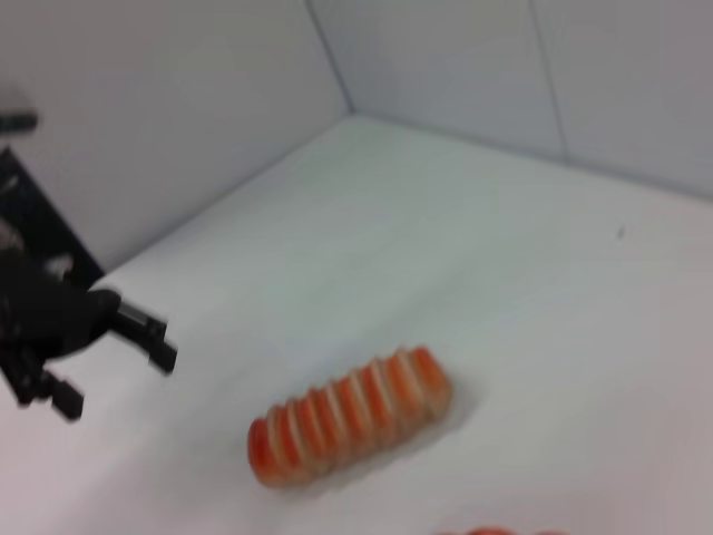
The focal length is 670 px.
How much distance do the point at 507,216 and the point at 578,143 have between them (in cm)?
9.9

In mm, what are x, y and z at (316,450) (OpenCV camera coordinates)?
(-35, 134, 498)

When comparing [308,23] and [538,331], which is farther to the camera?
[308,23]

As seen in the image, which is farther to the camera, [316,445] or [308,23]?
[308,23]

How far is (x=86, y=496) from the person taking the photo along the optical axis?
626 millimetres

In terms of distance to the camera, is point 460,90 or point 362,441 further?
point 460,90

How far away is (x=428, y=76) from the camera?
829 millimetres

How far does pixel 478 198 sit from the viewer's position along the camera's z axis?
73.3 cm

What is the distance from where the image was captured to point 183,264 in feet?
2.992

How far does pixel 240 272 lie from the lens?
82.9 centimetres

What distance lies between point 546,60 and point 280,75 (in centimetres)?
48.5

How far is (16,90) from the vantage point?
850 mm

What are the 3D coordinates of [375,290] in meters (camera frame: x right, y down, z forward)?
(0.012, 0.022, 0.681)

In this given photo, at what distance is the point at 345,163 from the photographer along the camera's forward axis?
95.0 centimetres

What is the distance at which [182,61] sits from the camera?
93.5cm

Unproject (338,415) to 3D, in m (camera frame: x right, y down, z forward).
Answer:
(-0.019, 0.109, 0.504)

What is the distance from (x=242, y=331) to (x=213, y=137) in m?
0.384

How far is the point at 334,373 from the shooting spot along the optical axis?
2.007 feet

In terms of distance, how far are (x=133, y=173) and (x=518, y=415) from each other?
68.1 centimetres

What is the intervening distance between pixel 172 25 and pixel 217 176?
219 millimetres

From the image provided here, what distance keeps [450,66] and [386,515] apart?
1.673 ft
